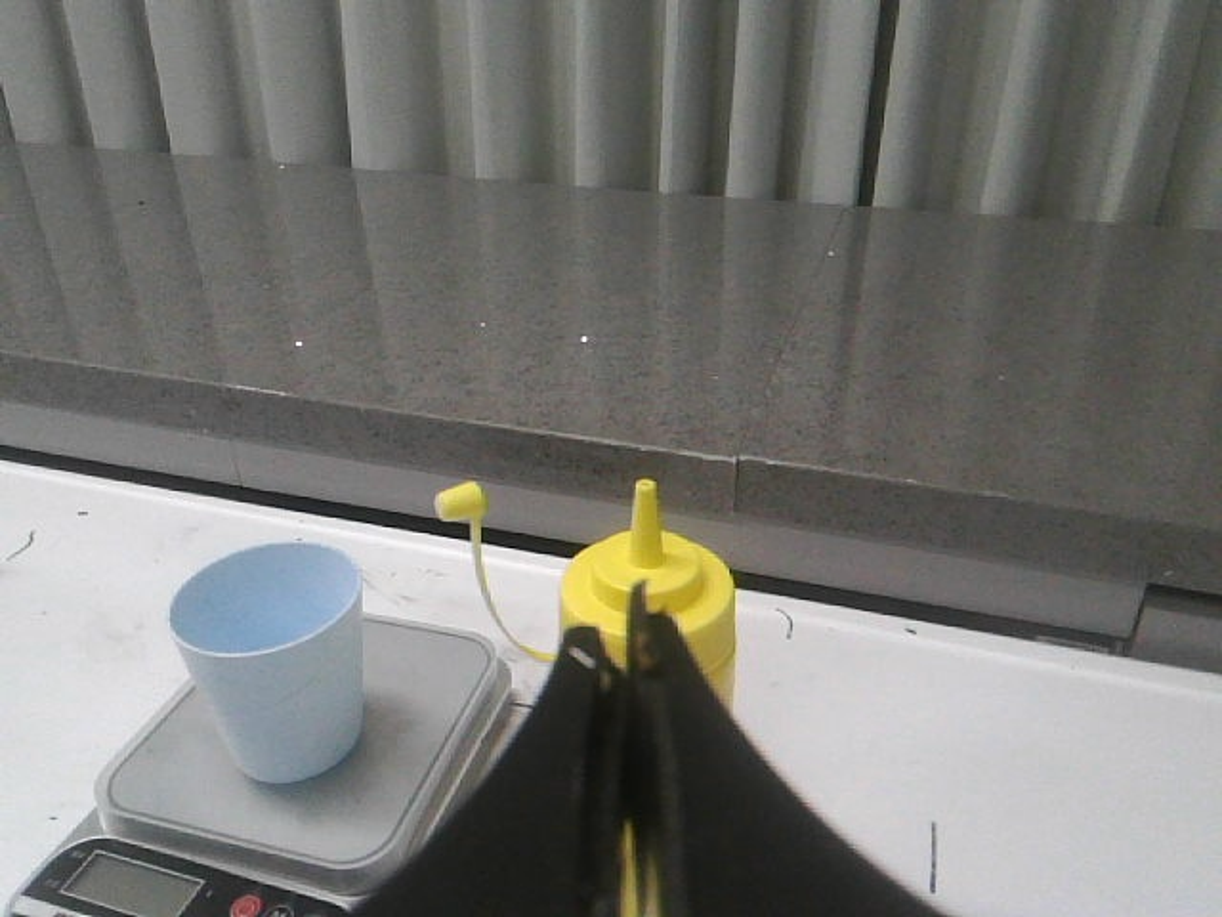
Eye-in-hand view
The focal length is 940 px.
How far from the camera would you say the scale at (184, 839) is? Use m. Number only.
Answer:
0.392
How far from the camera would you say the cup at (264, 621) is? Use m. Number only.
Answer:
0.415
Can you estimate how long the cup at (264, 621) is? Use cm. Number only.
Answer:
9.9
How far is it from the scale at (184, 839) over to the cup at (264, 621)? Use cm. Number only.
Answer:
9.1
